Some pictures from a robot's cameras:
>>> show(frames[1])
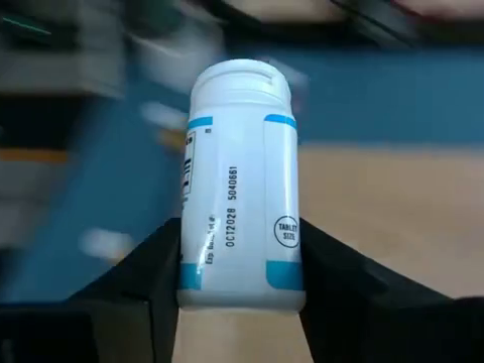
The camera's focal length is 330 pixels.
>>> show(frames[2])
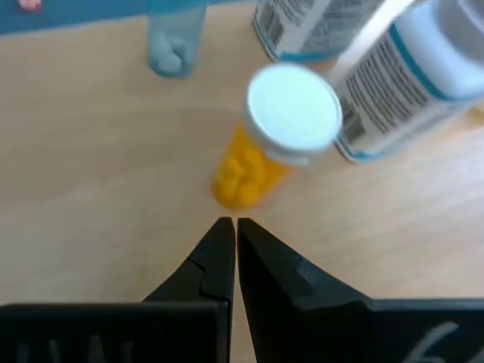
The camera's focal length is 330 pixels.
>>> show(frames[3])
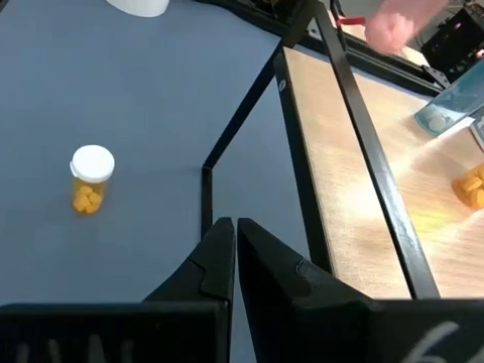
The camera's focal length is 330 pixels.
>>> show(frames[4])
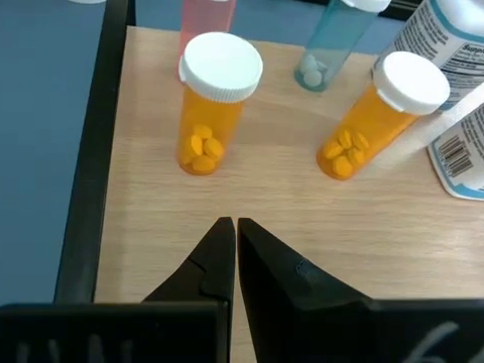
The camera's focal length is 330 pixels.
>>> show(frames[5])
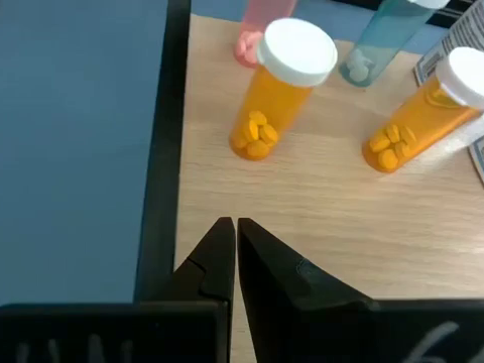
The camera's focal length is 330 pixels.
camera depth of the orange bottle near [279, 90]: 4.8 inches
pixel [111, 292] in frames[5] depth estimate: 9.8 inches
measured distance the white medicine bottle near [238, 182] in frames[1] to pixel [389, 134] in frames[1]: 15.5 inches
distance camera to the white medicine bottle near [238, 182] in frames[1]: 3.7 inches
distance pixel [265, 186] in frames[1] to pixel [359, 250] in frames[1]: 5.3 inches
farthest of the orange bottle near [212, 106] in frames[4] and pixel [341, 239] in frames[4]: pixel [341, 239] in frames[4]
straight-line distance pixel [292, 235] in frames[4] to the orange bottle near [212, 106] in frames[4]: 2.8 inches
